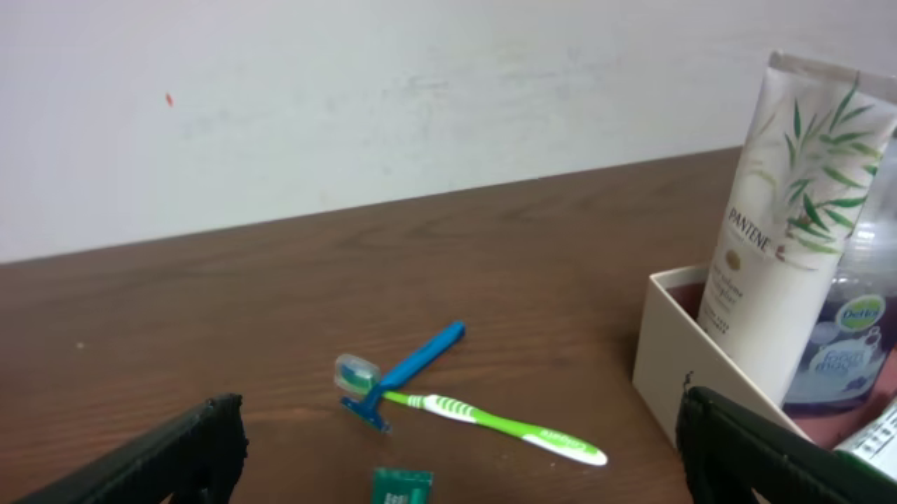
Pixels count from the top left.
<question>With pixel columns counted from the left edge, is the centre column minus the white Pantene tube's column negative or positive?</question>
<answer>Negative.</answer>
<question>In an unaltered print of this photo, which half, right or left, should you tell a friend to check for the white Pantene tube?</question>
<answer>Right.</answer>
